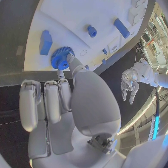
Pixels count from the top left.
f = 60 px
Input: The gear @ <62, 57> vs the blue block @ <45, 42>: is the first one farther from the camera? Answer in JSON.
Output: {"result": true}
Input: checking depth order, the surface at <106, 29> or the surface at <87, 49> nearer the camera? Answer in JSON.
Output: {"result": "surface at <106, 29>"}
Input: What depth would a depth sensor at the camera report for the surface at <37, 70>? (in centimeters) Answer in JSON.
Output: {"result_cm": 11.8}
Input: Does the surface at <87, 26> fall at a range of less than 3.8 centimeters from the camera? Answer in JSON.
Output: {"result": false}
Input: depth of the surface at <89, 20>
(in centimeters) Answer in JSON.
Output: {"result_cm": 6.9}
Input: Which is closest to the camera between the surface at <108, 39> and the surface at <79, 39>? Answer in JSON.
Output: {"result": "surface at <79, 39>"}
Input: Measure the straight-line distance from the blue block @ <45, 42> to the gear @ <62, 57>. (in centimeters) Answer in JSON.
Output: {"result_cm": 6.5}
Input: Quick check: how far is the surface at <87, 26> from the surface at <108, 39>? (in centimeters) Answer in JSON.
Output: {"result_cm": 12.3}
